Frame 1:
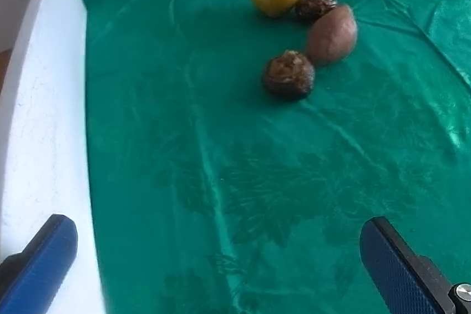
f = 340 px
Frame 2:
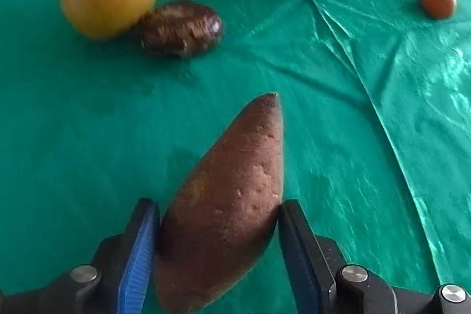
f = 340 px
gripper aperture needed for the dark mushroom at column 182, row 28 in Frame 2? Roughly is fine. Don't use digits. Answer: four centimetres
